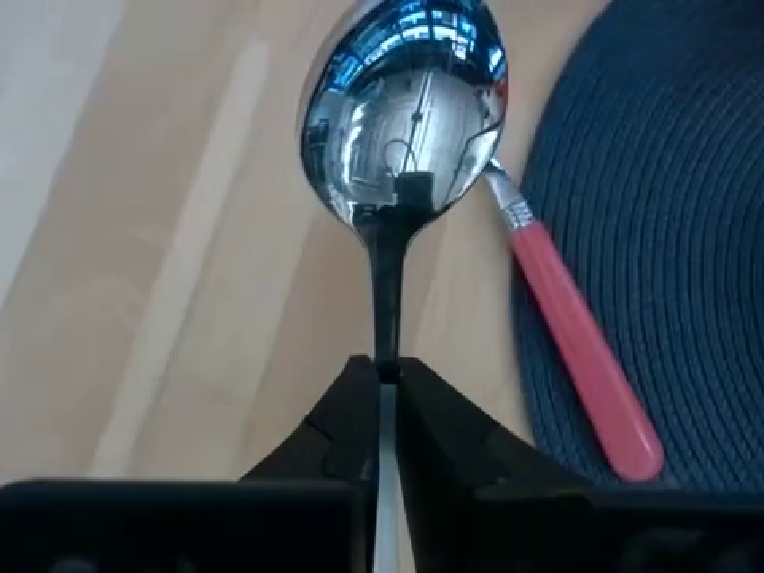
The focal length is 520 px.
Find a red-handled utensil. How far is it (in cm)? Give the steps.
Pixel: (575, 344)
Endpoints: (549, 332), (591, 313)
Apparent span = sqrt((591 - 549)^2 + (332 - 313)^2) = 46 px
Physical span: about 1.6 cm
Distance = focal length * physical span / apparent span = 520 * 1.6 / 46 = 18.1 cm
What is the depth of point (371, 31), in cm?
10.0
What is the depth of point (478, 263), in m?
0.19
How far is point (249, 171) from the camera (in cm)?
19.0
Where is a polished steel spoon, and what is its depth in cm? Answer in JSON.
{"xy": [406, 104], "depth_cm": 10.0}
